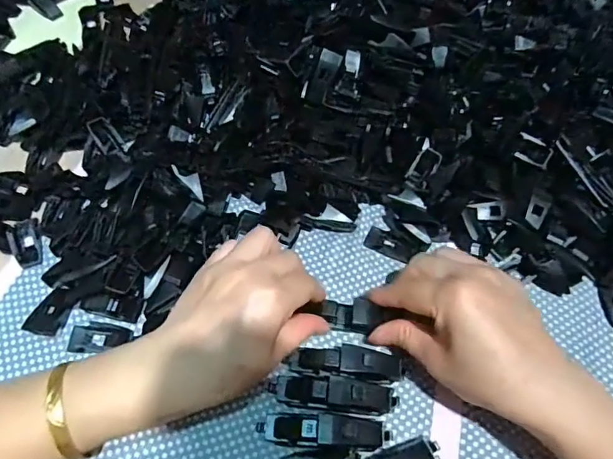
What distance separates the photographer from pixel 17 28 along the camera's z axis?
0.47 meters

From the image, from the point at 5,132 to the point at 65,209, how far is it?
0.335ft

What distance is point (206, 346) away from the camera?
25.5 cm

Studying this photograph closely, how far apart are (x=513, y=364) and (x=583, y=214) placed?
180 millimetres

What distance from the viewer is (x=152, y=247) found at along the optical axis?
33.7 cm

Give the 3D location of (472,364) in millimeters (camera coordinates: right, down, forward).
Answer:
(88, 71, 249)

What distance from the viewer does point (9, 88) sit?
16.42 inches

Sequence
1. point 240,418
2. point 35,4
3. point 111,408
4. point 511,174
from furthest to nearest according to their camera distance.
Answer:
point 35,4 > point 511,174 > point 240,418 > point 111,408

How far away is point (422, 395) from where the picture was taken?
31.2 cm

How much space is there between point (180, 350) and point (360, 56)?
0.26 m

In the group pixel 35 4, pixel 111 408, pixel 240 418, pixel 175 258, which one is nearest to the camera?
pixel 111 408

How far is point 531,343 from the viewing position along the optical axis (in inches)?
9.75

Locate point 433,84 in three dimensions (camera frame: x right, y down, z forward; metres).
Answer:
(0.103, -0.118, 0.382)

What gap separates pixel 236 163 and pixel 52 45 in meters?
0.24

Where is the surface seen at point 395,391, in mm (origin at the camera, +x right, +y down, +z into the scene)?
(59, 107, 310)

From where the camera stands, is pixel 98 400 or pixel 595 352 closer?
pixel 98 400

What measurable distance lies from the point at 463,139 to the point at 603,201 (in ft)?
0.38

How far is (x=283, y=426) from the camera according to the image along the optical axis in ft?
0.98

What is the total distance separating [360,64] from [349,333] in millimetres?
211

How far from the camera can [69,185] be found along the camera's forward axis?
1.232 feet

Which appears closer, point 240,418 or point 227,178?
point 240,418

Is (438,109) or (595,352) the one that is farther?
(438,109)

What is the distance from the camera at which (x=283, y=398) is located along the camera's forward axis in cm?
30.6
